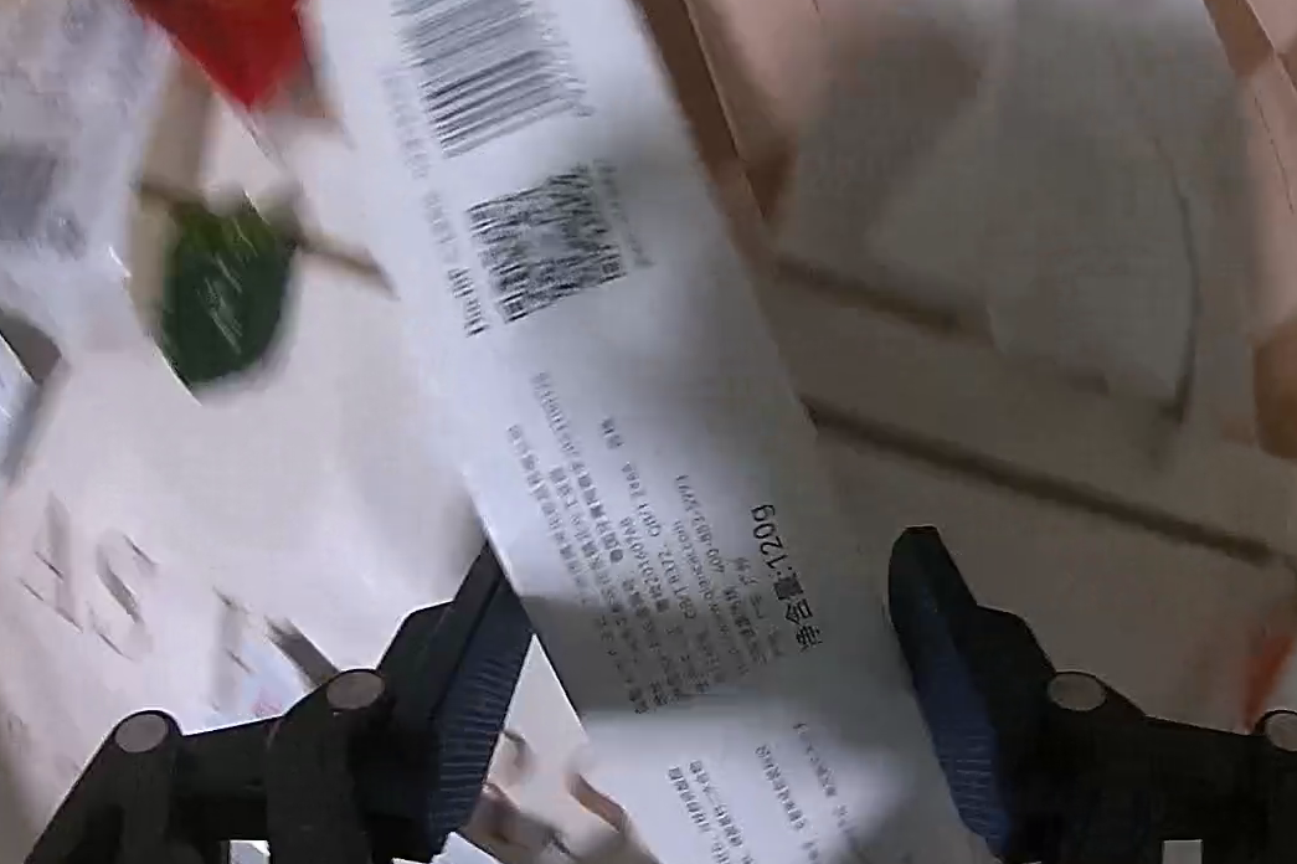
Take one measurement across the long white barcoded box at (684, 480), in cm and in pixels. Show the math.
Actual size ≈ 4.4 cm
Endpoints: (502, 560), (813, 425)
Size in the image = √((813 - 502)² + (560 - 425)²) = 339 px
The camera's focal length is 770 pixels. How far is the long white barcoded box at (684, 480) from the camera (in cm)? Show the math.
Distance = focal length · actual size / size in the image = 770 · 4.4 / 339 = 10.0 cm
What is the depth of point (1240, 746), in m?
0.06
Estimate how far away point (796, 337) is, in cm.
13.4
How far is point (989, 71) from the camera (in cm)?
13.9
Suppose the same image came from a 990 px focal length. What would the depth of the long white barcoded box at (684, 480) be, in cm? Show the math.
Distance = focal length · actual size / size in the image = 990 · 4.4 / 339 = 12.8 cm
